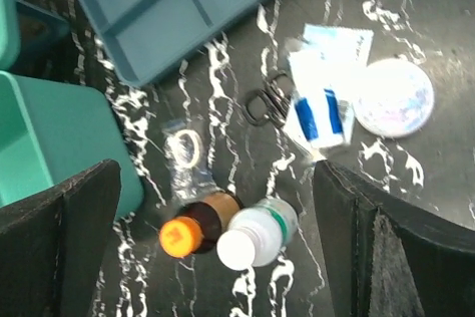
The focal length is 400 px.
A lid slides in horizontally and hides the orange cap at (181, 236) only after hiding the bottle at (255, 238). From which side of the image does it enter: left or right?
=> right
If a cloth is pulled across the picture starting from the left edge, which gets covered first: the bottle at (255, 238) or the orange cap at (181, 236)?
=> the orange cap
